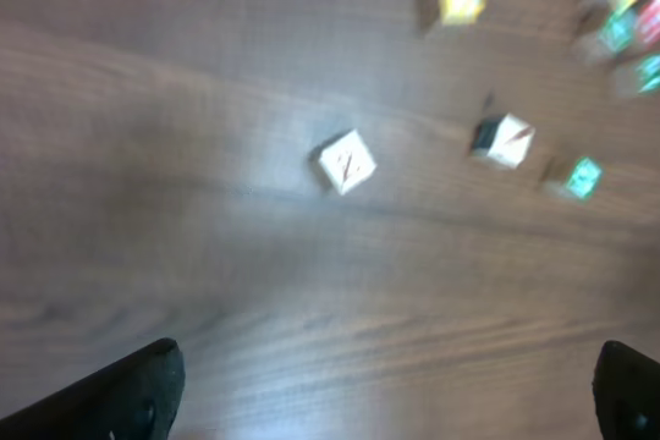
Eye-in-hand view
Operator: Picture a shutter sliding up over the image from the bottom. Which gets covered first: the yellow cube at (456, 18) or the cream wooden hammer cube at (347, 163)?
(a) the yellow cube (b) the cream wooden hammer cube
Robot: b
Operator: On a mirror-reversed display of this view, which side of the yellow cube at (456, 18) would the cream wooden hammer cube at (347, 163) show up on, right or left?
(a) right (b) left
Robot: a
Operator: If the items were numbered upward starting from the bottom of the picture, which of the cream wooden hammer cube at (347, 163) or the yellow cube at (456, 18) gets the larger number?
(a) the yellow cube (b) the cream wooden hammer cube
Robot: a
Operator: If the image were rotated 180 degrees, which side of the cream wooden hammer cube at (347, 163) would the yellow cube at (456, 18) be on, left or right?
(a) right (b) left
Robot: b
